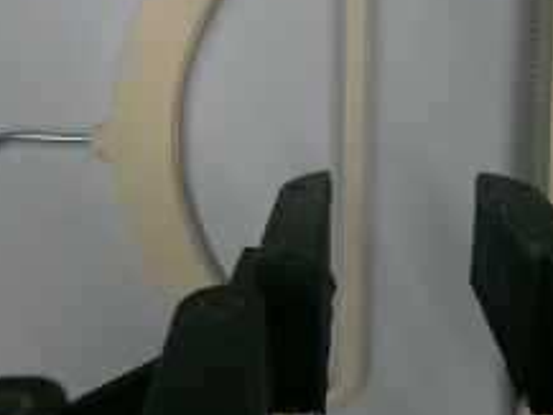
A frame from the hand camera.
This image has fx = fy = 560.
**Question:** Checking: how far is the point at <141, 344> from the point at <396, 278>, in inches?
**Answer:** 3.0 inches.

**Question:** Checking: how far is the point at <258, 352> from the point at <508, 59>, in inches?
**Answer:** 4.8 inches.

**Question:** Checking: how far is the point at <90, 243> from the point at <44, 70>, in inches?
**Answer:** 2.0 inches.

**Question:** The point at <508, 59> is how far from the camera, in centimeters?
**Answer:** 14.9 centimeters.

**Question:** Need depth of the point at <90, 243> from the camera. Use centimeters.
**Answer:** 17.0 centimeters.

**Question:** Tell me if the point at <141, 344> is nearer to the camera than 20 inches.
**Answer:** Yes.

